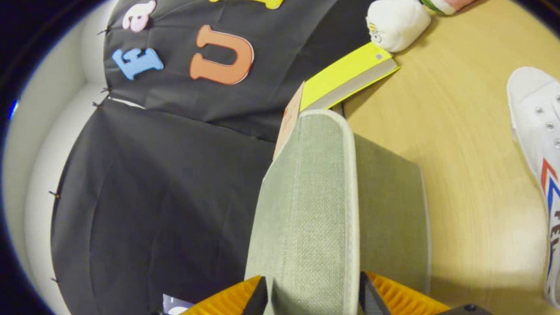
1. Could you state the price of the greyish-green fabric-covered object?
The price of that object cannot be determined from the photo.
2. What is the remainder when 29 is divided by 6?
The remainder is 5.
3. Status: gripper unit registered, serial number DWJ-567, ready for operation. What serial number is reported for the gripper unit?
The reported serial number is DWJ-567.
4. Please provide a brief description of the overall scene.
A greyish-green, fabric-covered object is positioned between orange gripper fingers above a light wooden surface. Several other items rest on the surface, including a shoe and a small white object. Behind them hangs a black cloth decorated with colourful letters.
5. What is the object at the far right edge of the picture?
A white sneaker.
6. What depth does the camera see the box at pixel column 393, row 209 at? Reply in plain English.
It's about 7.0 inches away.
